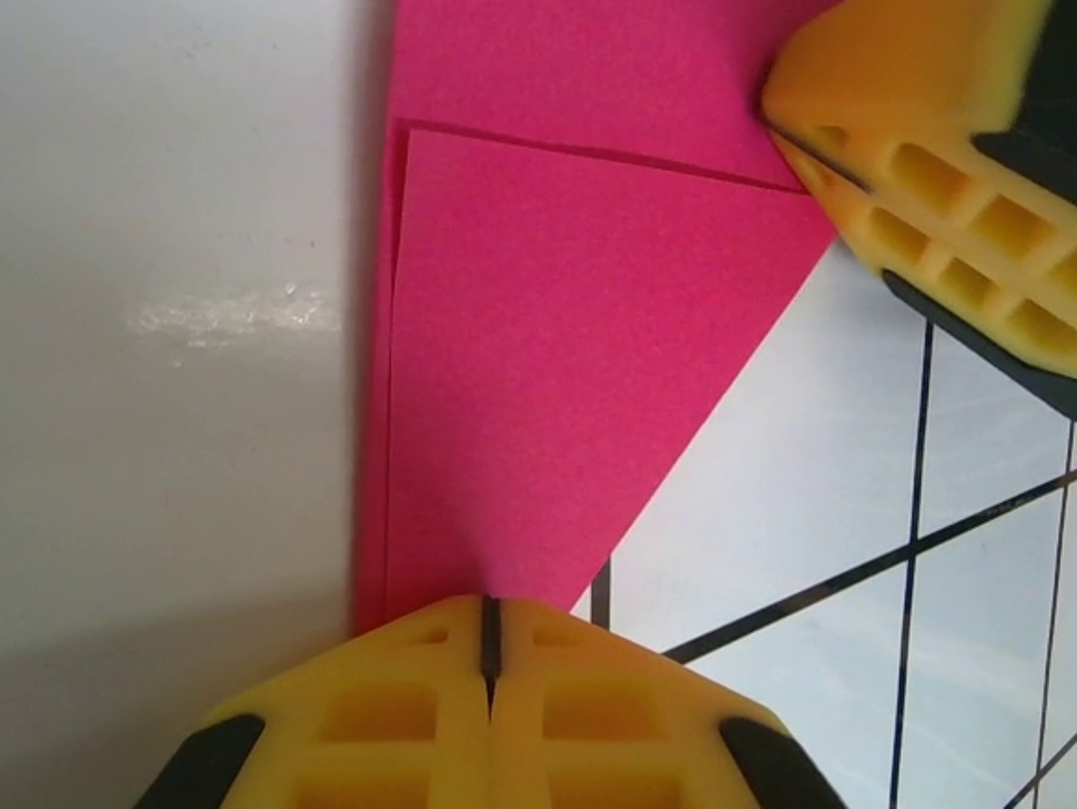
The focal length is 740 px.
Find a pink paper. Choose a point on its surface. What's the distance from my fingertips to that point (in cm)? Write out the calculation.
Where the fingertips would meet: at (491, 635), depth: about 9.4 cm
Pink paper: at (584, 299), depth: about 10.0 cm
Ahead = object depth - fingertip depth = 10.0 - 9.4 = 0.6 cm
Right of the fingertips: about 1.3 cm
Down from the fingertips: about -4.4 cm
Distance = sqrt(ahead^2 + right^2 + down^2) = sqrt(0.6^2 + 1.3^2 + (-4.4)^2) = 4.6 cm
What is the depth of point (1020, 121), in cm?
8.1
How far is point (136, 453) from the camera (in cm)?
7.0
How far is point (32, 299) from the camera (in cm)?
6.4
